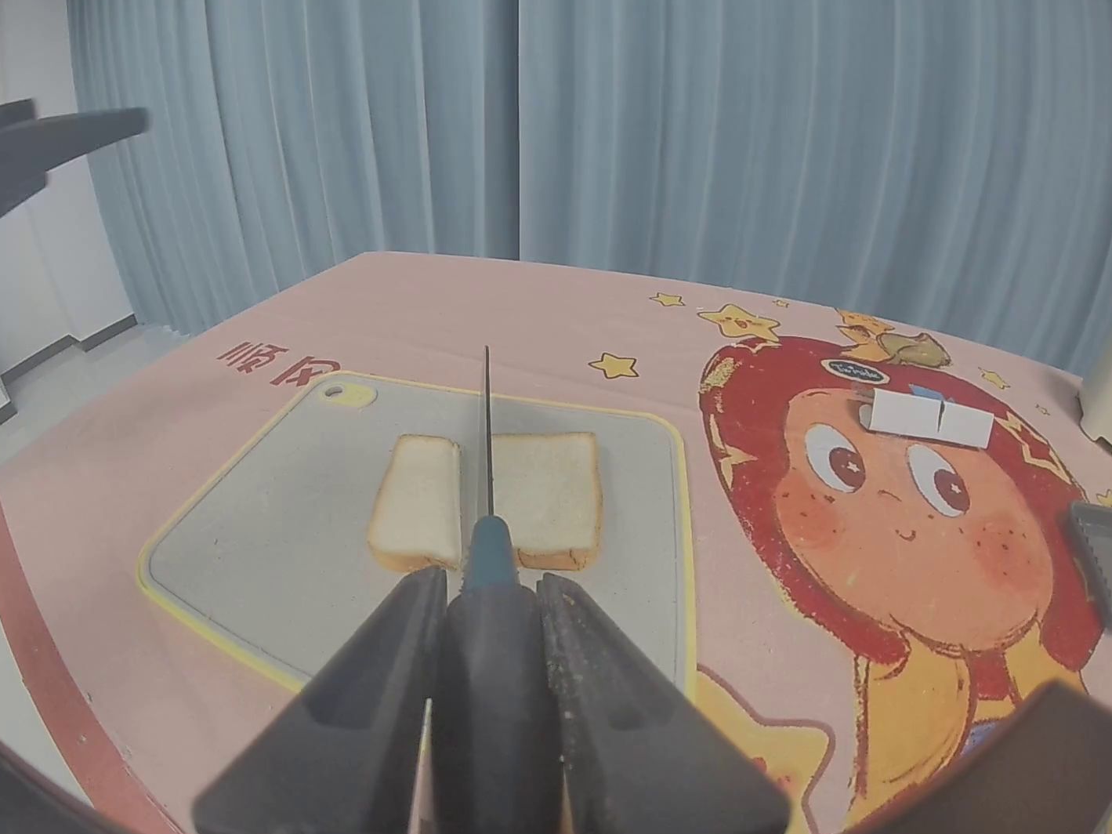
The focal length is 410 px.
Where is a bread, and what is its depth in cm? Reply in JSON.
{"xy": [414, 521], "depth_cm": 17.1}
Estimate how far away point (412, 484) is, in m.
0.189
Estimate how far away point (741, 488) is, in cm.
19.3
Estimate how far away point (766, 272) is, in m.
0.764
